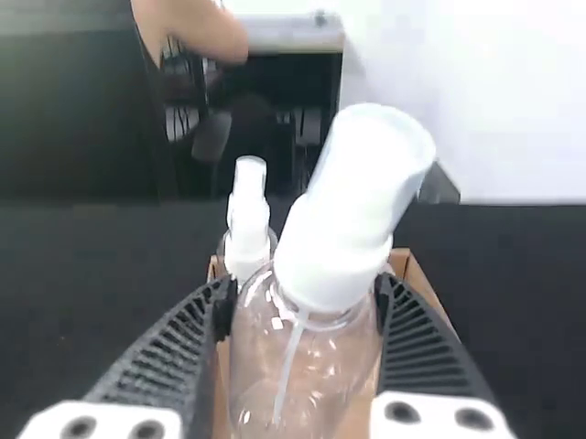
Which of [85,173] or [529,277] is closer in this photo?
[529,277]

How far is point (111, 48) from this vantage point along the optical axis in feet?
2.072

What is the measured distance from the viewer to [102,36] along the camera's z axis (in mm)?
622

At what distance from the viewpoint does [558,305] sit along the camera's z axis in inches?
12.85

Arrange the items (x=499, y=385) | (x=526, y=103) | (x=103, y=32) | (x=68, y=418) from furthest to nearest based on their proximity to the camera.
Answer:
(x=526, y=103) > (x=103, y=32) > (x=499, y=385) > (x=68, y=418)

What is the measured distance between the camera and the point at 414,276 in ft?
1.001

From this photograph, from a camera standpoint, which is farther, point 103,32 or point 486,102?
point 486,102

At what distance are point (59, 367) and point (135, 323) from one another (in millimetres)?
57

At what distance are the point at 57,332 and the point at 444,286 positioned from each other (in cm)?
30.8

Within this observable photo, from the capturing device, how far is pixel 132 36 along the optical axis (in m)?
0.621

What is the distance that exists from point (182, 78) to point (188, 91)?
3.7 cm

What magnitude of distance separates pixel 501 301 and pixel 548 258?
0.079m

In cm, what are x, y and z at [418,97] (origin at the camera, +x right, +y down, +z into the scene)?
(39.5, -35.1, 125.6)

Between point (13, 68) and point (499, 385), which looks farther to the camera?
point (13, 68)

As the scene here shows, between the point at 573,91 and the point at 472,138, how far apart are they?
1.077 ft

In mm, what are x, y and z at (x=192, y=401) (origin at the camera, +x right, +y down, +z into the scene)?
(-19, 37, 82)

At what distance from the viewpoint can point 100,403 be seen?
79 millimetres

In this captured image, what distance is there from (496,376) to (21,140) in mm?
782

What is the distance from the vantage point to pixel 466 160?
107.9 cm

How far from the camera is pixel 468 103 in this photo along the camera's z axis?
1.002 meters

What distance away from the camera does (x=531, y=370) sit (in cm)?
28.1

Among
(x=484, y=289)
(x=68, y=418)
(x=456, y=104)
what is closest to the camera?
(x=68, y=418)

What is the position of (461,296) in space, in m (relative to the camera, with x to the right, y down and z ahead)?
(0.140, 0.067, 0.336)
